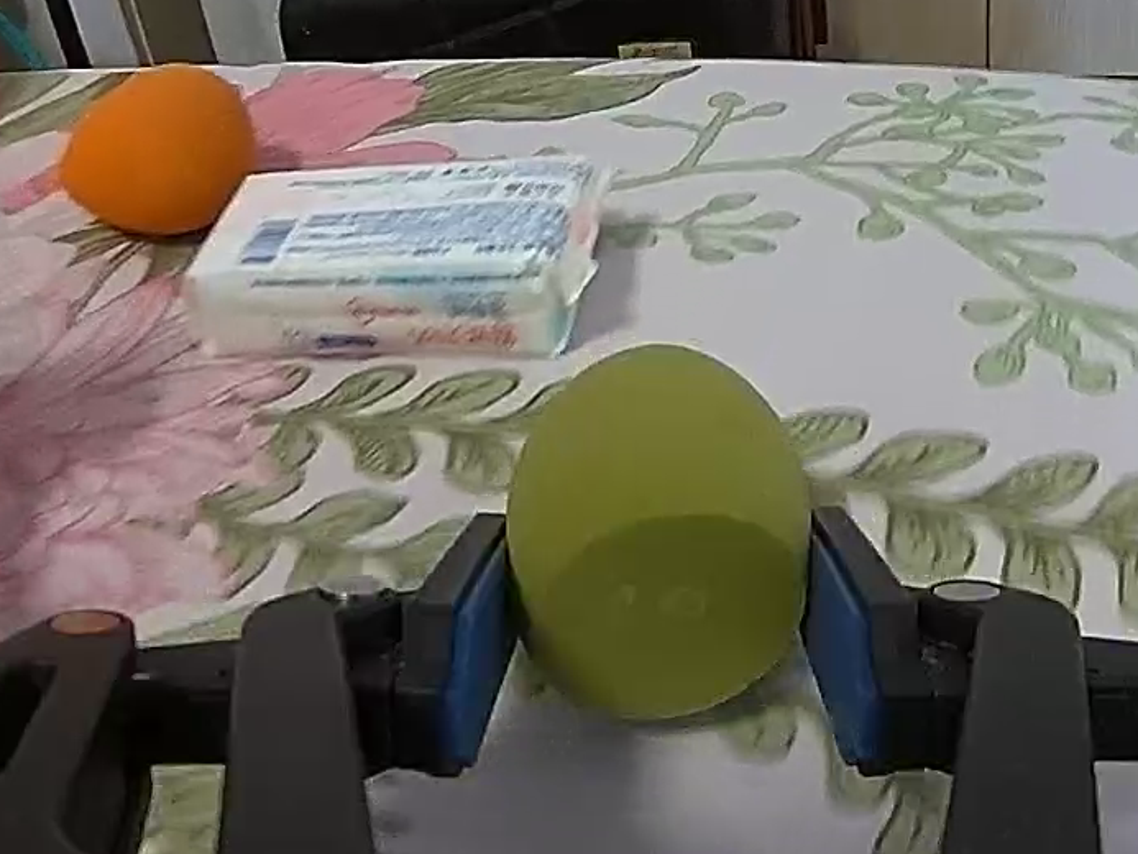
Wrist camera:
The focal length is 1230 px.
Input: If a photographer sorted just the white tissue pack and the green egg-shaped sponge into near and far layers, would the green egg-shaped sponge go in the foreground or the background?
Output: the foreground
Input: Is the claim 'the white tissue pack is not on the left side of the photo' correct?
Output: no
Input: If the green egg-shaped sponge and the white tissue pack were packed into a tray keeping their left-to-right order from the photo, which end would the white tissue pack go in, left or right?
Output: left
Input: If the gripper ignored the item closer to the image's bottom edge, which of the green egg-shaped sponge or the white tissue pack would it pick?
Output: the white tissue pack
